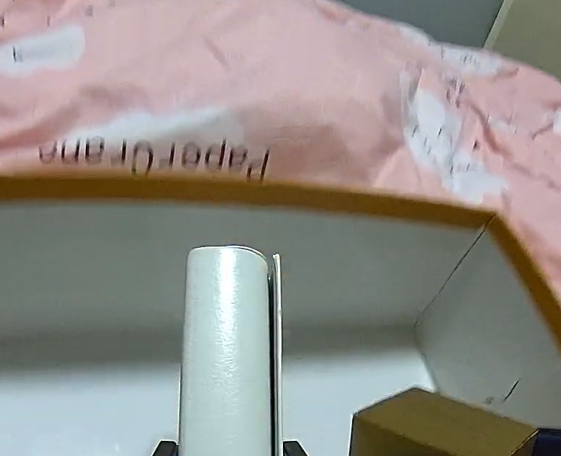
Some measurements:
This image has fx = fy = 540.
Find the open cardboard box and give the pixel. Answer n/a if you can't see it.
(203,190)
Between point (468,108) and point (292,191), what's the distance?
about 57.0 cm
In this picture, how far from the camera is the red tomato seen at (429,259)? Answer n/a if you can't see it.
n/a
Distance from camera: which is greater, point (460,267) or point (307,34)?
point (307,34)
